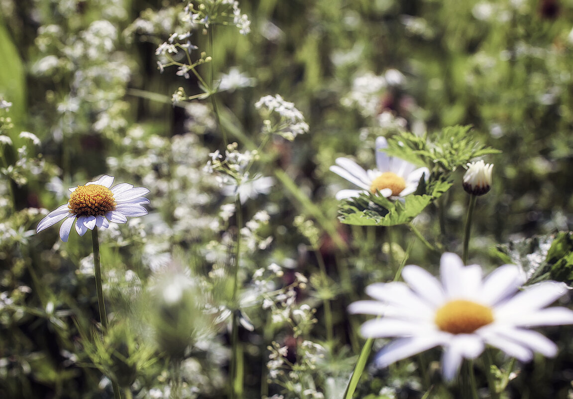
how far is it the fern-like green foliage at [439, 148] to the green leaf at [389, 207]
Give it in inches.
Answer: 1.5 inches
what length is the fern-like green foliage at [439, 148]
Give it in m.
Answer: 0.046 metres
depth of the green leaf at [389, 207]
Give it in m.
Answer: 0.234 metres
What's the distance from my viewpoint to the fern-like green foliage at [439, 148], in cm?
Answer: 25.2 centimetres
